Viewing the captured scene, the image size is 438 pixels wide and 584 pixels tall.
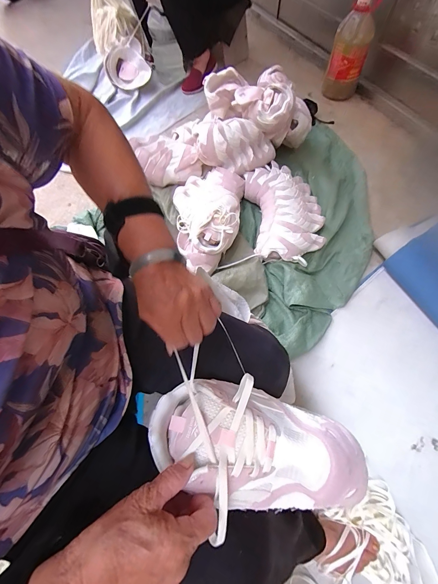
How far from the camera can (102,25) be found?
51.92 inches

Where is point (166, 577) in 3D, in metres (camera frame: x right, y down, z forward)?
(-0.040, 0.219, 0.212)

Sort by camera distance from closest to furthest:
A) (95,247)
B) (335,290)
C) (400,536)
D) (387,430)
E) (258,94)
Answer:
(95,247) → (400,536) → (387,430) → (335,290) → (258,94)

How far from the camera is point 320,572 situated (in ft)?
1.829

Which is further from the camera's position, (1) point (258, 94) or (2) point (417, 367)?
(1) point (258, 94)

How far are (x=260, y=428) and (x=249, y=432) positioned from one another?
1.2cm

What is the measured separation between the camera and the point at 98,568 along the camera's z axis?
203mm

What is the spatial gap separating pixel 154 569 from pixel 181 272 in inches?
9.87

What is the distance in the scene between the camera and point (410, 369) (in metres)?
0.744

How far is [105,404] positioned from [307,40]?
205.2 cm

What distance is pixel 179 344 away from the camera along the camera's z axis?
0.311 m

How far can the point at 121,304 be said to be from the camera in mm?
376

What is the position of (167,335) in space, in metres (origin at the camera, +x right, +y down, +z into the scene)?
(-0.057, 0.049, 0.307)

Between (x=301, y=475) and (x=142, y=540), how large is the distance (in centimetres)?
15.6

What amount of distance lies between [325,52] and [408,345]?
1612 mm

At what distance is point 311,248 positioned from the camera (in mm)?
861

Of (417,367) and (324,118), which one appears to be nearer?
(417,367)

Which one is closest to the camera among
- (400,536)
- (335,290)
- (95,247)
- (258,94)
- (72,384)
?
(72,384)

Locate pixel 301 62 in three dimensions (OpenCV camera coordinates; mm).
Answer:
(457, -1273, 1533)

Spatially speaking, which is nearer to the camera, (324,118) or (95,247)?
(95,247)

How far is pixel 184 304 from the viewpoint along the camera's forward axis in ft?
0.931

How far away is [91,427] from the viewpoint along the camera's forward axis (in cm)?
31.6

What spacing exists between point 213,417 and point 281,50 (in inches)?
80.28
